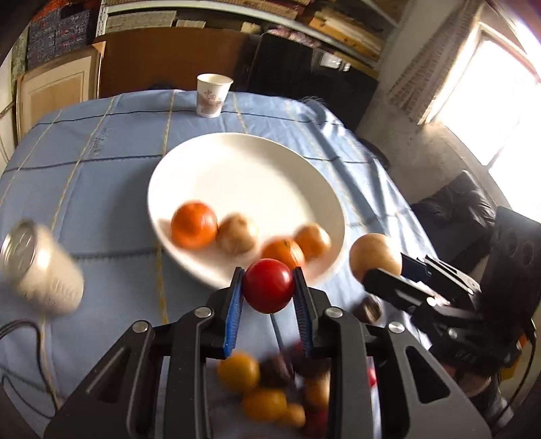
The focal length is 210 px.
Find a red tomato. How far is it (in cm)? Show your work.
Position in the image: (267, 282)
Edges: (242, 286), (293, 286)
Apparent size = 293 - 242 = 51 px
Actual size ≈ 2.7 cm
Depth = focal length · actual size / apparent size = 210 · 2.7 / 51 = 11.1 cm
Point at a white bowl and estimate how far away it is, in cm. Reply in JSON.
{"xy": [252, 176], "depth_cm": 30.7}
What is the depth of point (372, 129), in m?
1.403
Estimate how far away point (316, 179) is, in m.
0.319
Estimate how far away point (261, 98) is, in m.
0.496
